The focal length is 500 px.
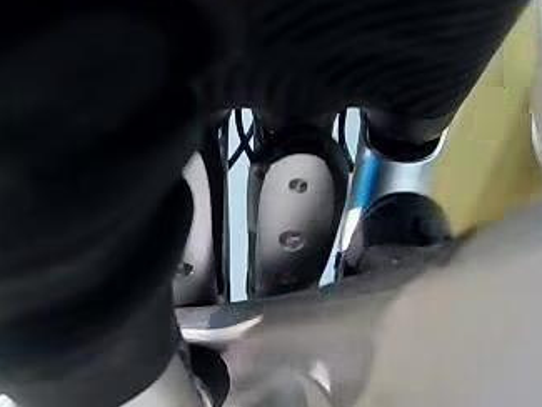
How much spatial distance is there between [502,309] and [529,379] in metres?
0.016

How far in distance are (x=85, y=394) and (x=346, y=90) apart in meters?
0.058

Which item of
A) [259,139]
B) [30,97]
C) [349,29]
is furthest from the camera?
[259,139]

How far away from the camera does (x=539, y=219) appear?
0.117m

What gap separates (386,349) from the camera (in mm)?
116

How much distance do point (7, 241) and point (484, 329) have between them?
0.327ft

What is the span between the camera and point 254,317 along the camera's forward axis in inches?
4.80

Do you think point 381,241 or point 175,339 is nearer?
point 175,339

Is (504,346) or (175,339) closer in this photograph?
(175,339)

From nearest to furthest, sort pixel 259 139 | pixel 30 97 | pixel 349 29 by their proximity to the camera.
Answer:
pixel 30 97 < pixel 349 29 < pixel 259 139

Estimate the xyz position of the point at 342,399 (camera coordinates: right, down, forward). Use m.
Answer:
(0.018, 0.048, 0.118)

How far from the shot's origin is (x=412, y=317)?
4.56 inches

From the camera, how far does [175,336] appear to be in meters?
0.081

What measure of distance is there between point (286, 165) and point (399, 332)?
4.8cm

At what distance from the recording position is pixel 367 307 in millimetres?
118

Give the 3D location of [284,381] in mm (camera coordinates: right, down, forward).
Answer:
(3, 45, 122)

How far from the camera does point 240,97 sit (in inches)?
2.94

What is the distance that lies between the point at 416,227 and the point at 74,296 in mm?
88

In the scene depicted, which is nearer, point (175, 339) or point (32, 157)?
point (32, 157)

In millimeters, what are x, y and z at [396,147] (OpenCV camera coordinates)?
(25, -11, 108)

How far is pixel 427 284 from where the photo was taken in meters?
0.116

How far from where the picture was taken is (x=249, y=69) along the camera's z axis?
0.220ft

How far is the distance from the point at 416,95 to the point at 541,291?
0.056 metres
